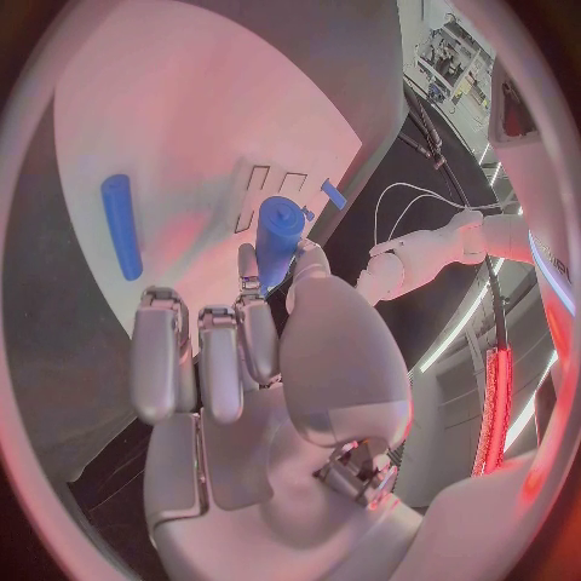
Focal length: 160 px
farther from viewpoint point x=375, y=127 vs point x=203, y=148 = point x=375, y=127
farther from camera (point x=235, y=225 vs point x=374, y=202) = point x=374, y=202
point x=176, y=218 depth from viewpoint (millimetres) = 92
